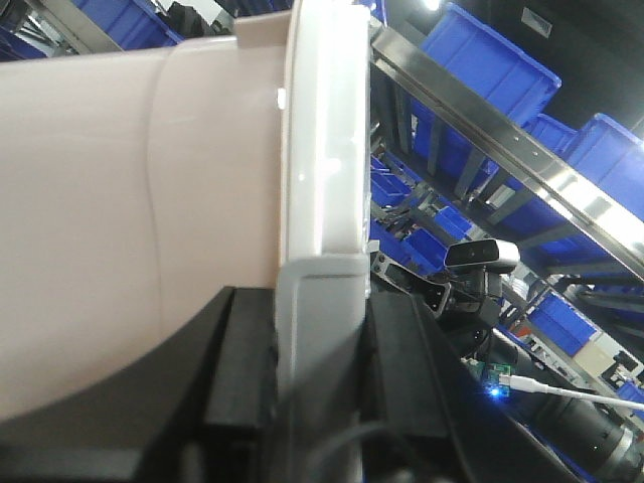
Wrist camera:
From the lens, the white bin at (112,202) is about fourteen centimetres away.
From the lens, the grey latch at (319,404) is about ten centimetres away.
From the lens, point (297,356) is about ten centimetres away.
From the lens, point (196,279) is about thirteen centimetres away.
